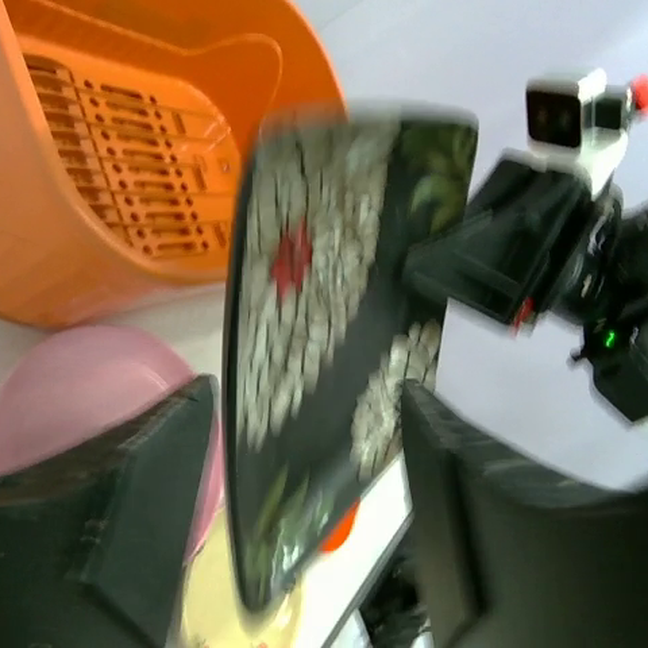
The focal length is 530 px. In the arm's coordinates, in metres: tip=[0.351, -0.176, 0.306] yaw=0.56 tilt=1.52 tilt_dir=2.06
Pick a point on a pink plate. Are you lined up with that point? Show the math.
Pink plate: at (92, 377)
Going straight down, the gripper lands at: (249, 408)
Gap right in the image ≈ 0.078 m (measured parallel to the ground, though from here the point appears left of the landing spot)
Gap up in the image ≈ 0.130 m
Image right, in the arm's axes = (cos(yaw), sin(yaw)) = (cos(0.56), sin(0.56)) = (0.847, 0.531)
Image up, in the arm's axes = (-sin(yaw), cos(yaw)) = (-0.531, 0.847)
Move = gap right × image right + gap up × image up = 0.078 × (0.847, 0.531) + 0.130 × (-0.531, 0.847) = (-0.003, 0.152) m
New position = tip + move = (0.351, -0.176) + (-0.003, 0.152) = (0.348, -0.024) m
Distance to move = √((-0.003)² + 0.152²) = 0.152 m
Lined up (within 0.02 m)? 0.152 ≥ 0.02, so no
